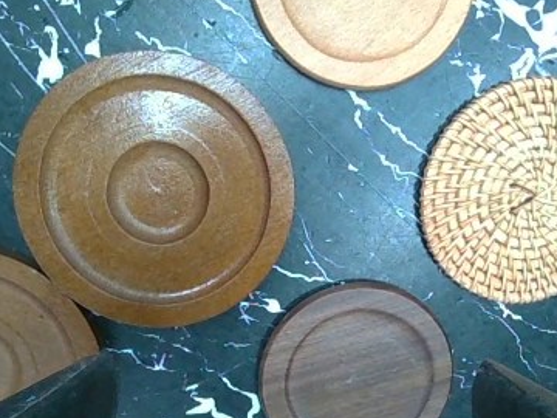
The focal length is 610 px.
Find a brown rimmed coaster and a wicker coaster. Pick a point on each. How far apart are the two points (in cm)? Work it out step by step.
Brown rimmed coaster: at (153, 186), depth ≈ 24.4 cm
Wicker coaster: at (528, 189), depth ≈ 26.3 cm
Offset across the image ≈ 15.8 cm
Depth offset = 26.3 - 24.4 = 1.9 cm
Distance = √(offset across the image² + depth offset²) = √(15.8² + 1.9²) = 15.9 cm
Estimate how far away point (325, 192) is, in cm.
26.0
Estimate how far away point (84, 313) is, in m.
0.260
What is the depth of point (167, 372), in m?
0.272
